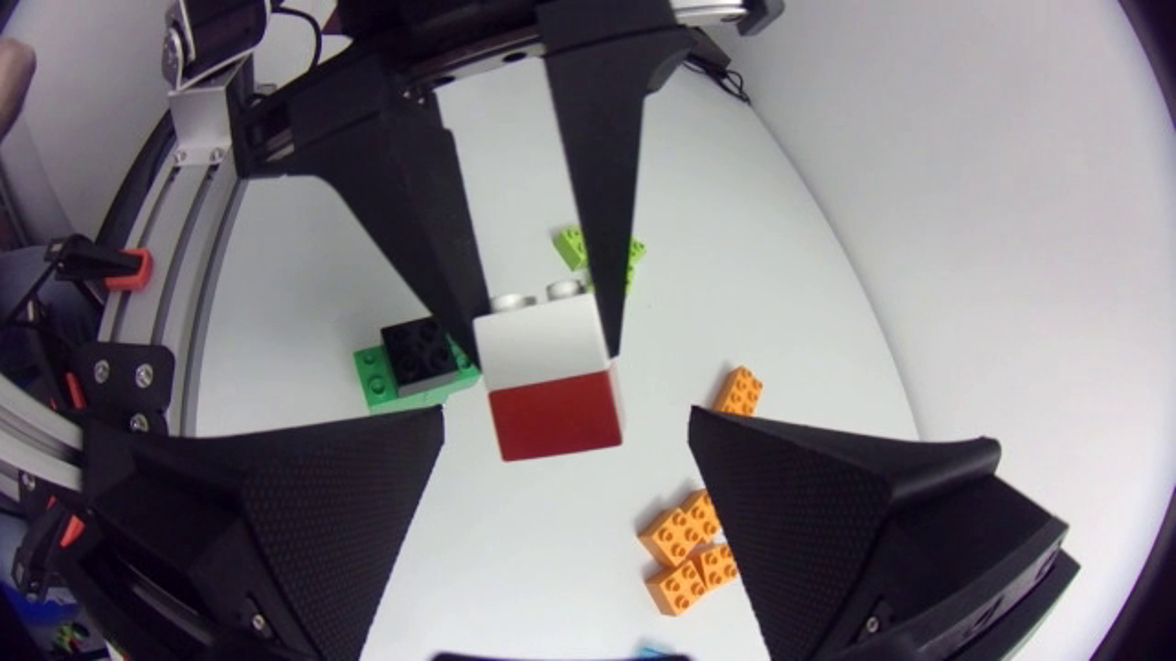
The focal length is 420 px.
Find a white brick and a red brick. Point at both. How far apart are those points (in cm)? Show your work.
White brick: at (539, 340), depth ≈ 10.2 cm
Red brick: at (554, 414), depth ≈ 10.1 cm
Difference across the image ≈ 1.8 cm
Depth difference = 10.2 - 10.1 = 0.1 cm
Total distance = √(difference across the image² + depth difference²) = √(1.8² + 0.1²) = 1.8 cm
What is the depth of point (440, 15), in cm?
7.0
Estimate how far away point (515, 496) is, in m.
0.245
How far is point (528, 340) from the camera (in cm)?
10.2
